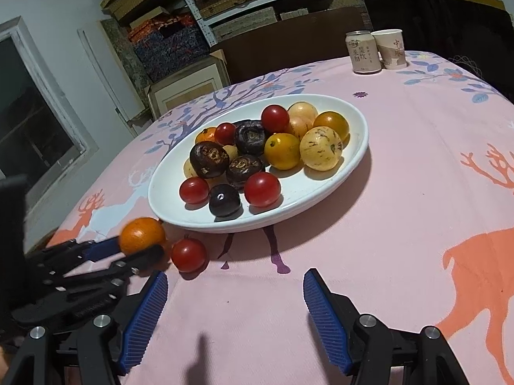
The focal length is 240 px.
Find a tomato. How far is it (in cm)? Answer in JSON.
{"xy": [189, 254], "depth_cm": 19.2}
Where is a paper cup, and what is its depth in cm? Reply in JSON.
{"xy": [389, 47], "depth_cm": 32.8}
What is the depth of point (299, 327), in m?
0.134
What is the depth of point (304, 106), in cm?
26.8
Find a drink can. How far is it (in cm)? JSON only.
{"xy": [362, 51], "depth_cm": 35.4}
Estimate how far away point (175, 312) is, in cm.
17.9
